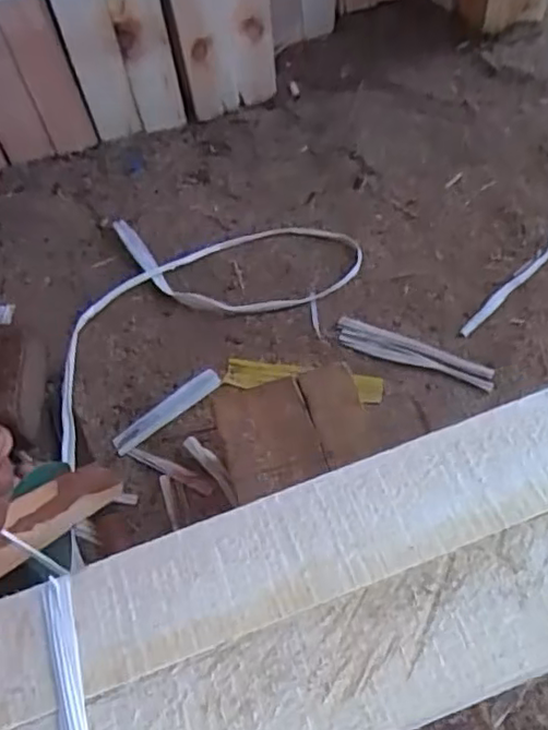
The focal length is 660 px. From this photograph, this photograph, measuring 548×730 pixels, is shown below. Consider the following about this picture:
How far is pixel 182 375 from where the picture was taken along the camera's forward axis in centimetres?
71.5

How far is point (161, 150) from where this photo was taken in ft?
3.15

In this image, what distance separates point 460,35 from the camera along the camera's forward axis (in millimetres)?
928

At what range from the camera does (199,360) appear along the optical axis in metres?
0.72

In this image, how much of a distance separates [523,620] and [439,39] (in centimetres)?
87.2

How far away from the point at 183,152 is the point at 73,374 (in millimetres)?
386

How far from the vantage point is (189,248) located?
816 millimetres

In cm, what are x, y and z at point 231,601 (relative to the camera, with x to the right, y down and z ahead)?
(-2.0, 11.4, 30.9)

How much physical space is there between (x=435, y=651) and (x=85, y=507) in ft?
0.95

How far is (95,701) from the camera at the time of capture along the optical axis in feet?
0.96

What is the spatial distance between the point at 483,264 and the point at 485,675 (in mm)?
537

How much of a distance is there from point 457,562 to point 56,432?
0.51 meters

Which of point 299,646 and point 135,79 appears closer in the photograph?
point 299,646

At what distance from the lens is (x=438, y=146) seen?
84.9cm

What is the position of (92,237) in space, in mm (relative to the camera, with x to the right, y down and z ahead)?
(-227, -157, 872)

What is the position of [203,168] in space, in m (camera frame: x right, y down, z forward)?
(-0.090, -0.254, 0.906)

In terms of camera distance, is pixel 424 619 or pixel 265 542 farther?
pixel 265 542

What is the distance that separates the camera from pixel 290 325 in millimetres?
732

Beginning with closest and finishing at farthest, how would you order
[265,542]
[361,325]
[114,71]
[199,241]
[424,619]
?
1. [424,619]
2. [265,542]
3. [361,325]
4. [199,241]
5. [114,71]

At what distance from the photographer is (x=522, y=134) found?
830 millimetres

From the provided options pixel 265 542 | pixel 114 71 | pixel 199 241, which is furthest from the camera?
pixel 114 71

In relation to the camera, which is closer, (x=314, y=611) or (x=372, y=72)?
(x=314, y=611)
